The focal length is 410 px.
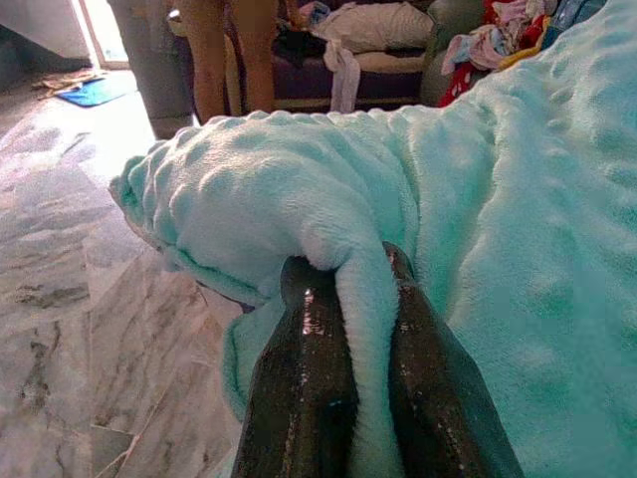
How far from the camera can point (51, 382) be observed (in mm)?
931

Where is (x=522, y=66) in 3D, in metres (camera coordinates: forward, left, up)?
(0.220, -0.112, 0.097)

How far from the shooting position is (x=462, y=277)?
106mm

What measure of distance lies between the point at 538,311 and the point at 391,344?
5.6cm

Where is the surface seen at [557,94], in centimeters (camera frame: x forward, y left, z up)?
(18.8, -11.3, 7.0)

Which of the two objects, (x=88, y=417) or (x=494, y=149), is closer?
(x=494, y=149)

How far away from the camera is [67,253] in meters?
1.253

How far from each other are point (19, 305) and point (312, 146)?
1.309 m

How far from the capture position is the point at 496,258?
0.108 m

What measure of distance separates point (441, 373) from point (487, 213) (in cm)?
7.4

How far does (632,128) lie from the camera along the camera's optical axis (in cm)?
15.0

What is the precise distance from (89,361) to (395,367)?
111.2 centimetres

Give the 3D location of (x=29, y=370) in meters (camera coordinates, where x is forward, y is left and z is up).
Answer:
(0.952, 0.693, -0.309)

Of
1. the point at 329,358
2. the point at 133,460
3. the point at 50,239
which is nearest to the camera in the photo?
the point at 329,358

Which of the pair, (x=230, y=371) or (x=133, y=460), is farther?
(x=133, y=460)

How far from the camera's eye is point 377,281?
69mm

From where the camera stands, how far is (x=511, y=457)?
0.058 meters

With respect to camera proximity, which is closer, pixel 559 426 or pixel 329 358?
pixel 329 358

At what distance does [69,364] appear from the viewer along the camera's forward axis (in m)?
0.967

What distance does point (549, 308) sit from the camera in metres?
0.102

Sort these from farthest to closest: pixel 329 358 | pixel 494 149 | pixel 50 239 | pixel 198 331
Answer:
pixel 50 239
pixel 198 331
pixel 494 149
pixel 329 358

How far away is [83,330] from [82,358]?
3.56 inches

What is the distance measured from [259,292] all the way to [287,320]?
54 mm
